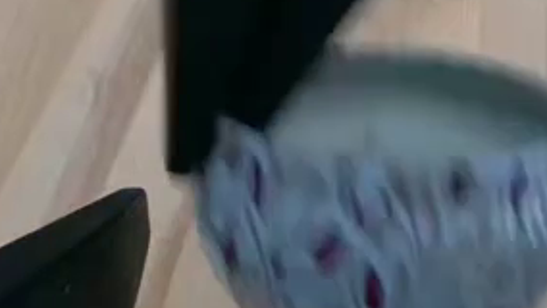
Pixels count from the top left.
Distance from the spot at pixel (158, 79) to the spot at pixel (336, 145), in metres?
Answer: 0.260 metres
I'd like the distance from the camera to the spot at pixel (463, 29). Measure in metres.
Answer: 0.400 metres
Does the spot at pixel (158, 79) appear closer to the camera than the spot at pixel (311, 179) in this picture? Return a boolean.
Answer: false
closer to camera: the spot at pixel (156, 230) or the spot at pixel (218, 151)?
Answer: the spot at pixel (218, 151)
How far is the spot at pixel (4, 51) from where the picture was taken, in metres?
Answer: 0.350 metres
